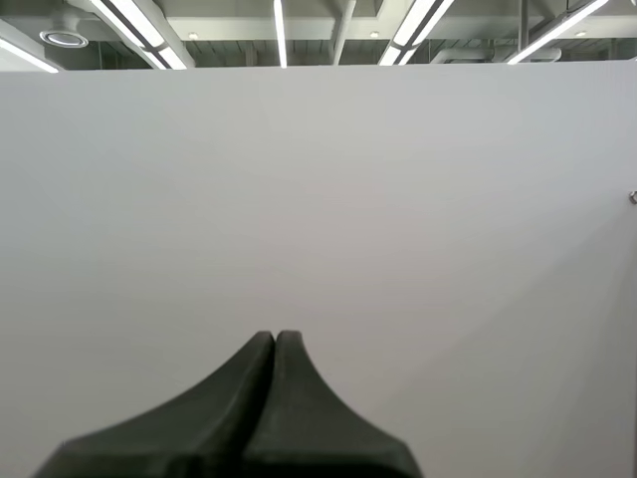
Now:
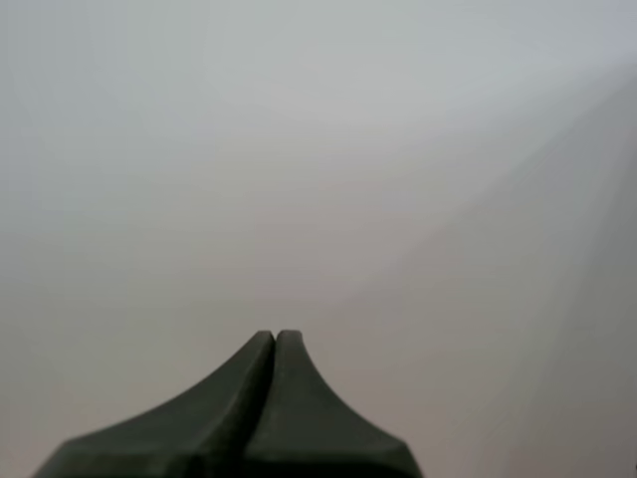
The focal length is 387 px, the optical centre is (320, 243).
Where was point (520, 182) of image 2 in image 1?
[500, 326]
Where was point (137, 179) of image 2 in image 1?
[26, 330]
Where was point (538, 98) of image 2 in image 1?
[520, 231]
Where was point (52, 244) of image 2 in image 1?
out of view
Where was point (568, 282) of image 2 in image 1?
[556, 433]
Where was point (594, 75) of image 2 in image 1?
[579, 206]
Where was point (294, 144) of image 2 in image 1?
[231, 287]
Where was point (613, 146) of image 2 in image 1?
[600, 284]
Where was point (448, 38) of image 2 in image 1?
[417, 162]
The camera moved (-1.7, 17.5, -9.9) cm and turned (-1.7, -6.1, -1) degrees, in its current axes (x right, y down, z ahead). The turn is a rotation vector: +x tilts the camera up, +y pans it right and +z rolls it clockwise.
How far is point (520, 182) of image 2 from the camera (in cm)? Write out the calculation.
Match in image 1: (500, 326)
Lens distortion: small
Without the rotation = (500, 326) rotated by (1.7, 6.1, 1) degrees = (550, 322)
Parallax in y = 322 − 182 = 140 px
Pixels from centre = 322 − 243 = 79 px
Depth = (focal length × move down − pixels from centre × move ahead) ÷ parallax = (387 × 17.5 − 79 × (-9.9)) ÷ 140 = (6772.5 − (-782.1)) ÷ 140 = 7554.6 ÷ 140 = 54.0 cm
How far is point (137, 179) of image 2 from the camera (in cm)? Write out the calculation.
Match in image 1: (26, 330)
Lens distortion: small
Without the rotation = (26, 330) rotated by (1.7, 6.1, 1) degrees = (87, 308)
Parallax in y = 308 − 179 = 129 px
Pixels from centre = 308 − 243 = 65 px
Depth = (focal length × move down − pixels from centre × move ahead) ÷ parallax = (387 × 17.5 − 65 × (-9.9)) ÷ 129 = (6772.5 − (-643.5)) ÷ 129 = 7416 ÷ 129 = 57.5 cm
